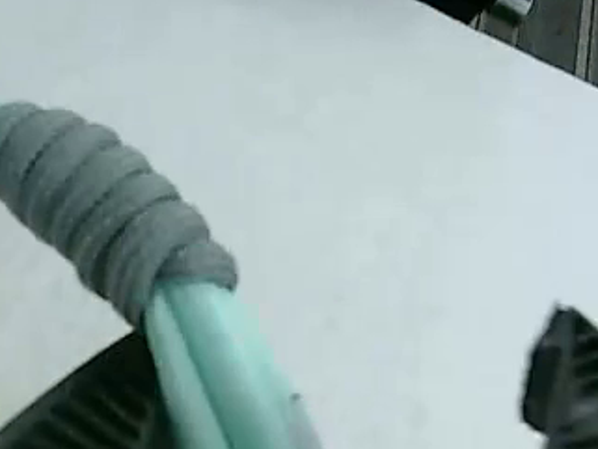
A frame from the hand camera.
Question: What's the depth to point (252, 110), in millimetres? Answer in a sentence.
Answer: Its depth is about 419 millimeters.

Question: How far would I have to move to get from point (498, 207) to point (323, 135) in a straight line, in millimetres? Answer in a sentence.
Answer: The distance is about 101 millimeters.

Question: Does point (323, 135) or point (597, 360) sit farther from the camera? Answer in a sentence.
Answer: That would be point (323, 135).

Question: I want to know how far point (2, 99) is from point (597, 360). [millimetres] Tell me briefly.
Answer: Around 320 millimeters.

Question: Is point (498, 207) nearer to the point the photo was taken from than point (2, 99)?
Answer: No

